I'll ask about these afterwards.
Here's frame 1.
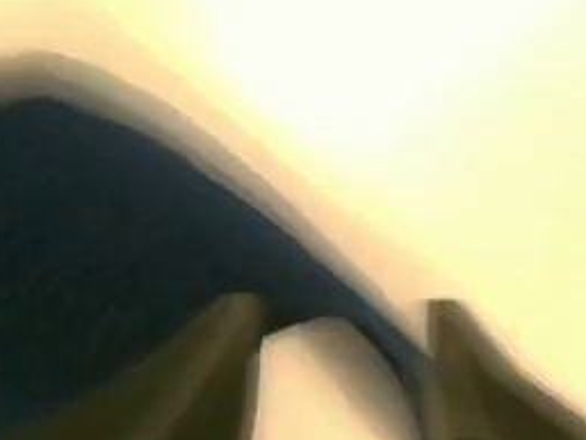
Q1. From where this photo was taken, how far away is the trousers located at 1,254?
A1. ~326 mm

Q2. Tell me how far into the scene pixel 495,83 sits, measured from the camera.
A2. ~351 mm

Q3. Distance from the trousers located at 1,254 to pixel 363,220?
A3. ~136 mm

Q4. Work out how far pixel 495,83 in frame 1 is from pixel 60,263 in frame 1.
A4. ~180 mm

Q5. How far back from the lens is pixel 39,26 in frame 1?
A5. ~312 mm

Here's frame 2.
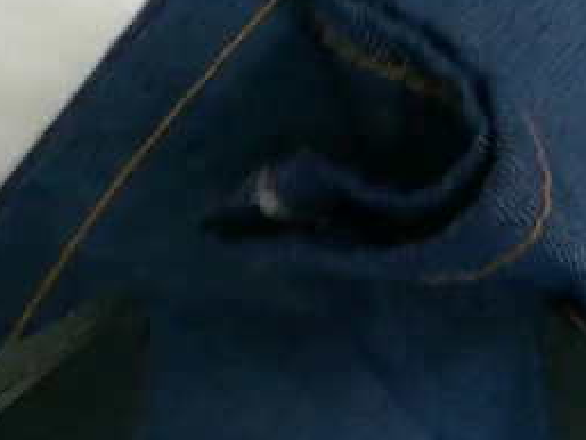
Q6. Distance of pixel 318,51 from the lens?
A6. ~149 mm

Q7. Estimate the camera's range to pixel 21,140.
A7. ~157 mm

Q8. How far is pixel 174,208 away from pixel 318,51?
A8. ~37 mm

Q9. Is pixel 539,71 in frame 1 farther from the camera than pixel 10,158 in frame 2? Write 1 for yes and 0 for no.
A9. 1

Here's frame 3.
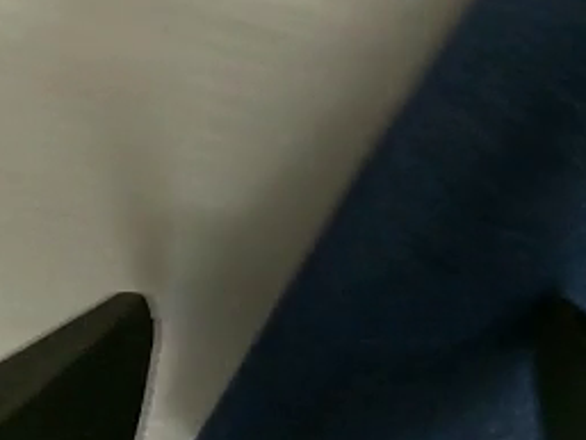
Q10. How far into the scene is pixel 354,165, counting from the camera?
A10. ~136 mm

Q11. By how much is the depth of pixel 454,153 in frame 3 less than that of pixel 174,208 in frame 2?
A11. 28 mm

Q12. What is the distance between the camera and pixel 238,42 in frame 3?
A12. ~125 mm

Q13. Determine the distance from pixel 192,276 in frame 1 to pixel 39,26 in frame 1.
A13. ~105 mm

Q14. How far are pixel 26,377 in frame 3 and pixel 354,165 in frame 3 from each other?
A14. ~56 mm

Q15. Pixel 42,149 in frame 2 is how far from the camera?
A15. ~156 mm

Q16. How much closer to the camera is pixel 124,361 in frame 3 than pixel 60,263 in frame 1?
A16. 194 mm

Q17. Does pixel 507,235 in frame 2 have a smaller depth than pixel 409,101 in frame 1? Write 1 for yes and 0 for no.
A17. 1

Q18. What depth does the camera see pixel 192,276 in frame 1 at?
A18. ~346 mm

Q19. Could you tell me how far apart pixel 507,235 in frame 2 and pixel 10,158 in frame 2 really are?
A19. ~85 mm

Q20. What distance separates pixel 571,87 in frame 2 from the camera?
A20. ~165 mm

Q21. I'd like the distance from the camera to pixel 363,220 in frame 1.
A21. ~359 mm

